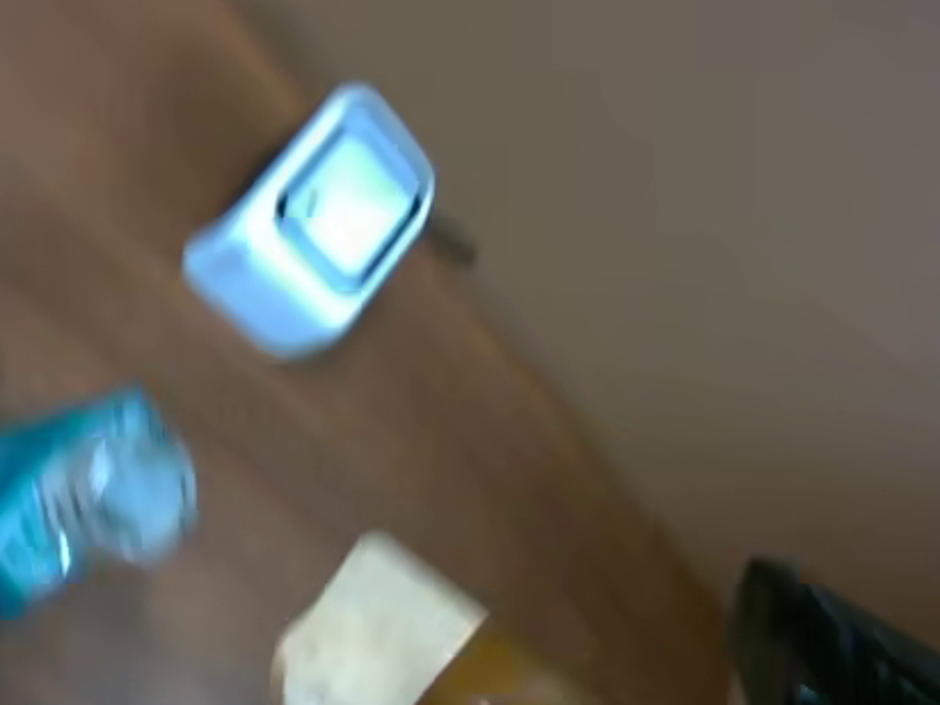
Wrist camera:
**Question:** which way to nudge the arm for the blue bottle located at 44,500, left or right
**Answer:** Left

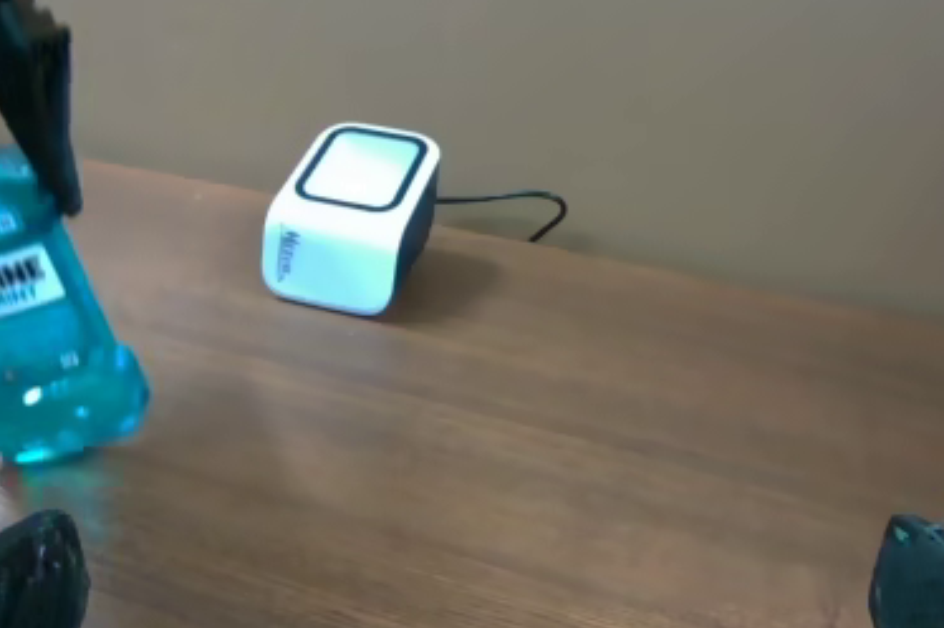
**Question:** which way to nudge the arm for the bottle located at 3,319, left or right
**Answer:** Left

